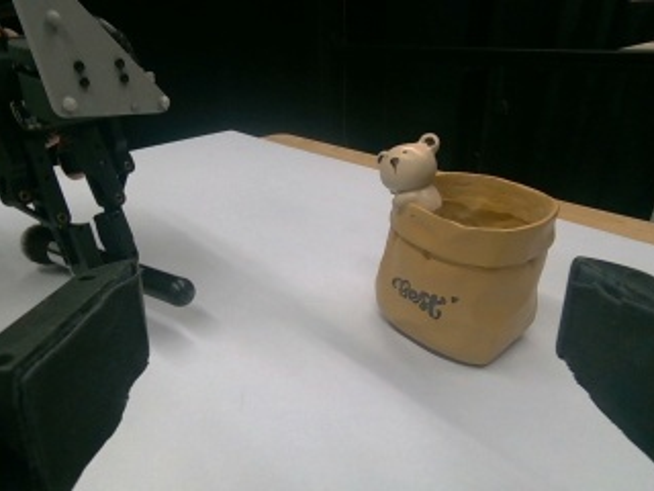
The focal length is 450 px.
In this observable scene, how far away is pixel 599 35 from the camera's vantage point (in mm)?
1483

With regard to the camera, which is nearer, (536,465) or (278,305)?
(536,465)

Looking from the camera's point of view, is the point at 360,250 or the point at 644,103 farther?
the point at 644,103

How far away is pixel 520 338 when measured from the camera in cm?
24.6

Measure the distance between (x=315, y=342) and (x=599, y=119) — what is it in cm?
184.7

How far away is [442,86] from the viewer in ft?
4.984

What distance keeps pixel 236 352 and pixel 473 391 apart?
0.398ft

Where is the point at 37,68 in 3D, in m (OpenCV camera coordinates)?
(-0.128, -0.078, 0.191)

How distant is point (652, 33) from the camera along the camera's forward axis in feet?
4.695

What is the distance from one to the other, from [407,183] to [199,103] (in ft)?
4.010

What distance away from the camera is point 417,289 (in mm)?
223

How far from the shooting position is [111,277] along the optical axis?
80mm

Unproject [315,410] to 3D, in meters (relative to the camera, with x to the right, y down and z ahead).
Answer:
(-0.005, 0.075, 0.202)

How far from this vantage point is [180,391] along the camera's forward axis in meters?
0.213

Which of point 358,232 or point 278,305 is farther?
point 358,232

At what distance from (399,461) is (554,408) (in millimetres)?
78

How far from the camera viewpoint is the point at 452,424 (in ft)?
0.639

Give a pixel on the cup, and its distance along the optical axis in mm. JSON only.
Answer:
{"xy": [462, 271], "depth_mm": 203}
